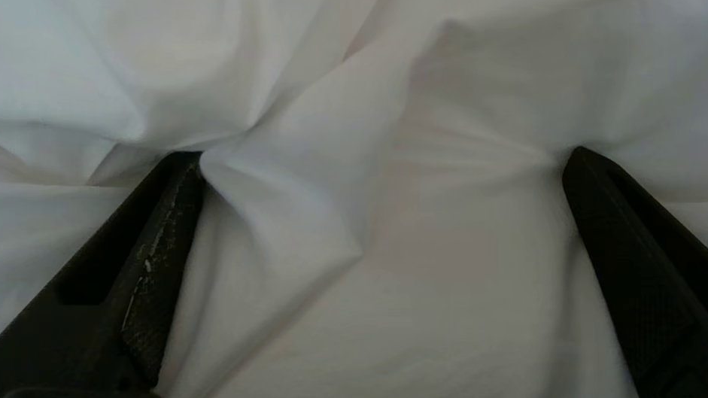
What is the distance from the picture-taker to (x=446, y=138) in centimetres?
11.7

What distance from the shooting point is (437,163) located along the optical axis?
0.115 meters

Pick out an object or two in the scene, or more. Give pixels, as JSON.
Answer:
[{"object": "duvet", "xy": [340, 48]}]

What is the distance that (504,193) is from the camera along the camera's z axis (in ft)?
0.376

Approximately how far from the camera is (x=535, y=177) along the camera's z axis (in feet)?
0.383

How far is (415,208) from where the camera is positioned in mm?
113

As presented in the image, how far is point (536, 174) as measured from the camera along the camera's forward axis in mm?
117

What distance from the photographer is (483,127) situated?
0.118 metres
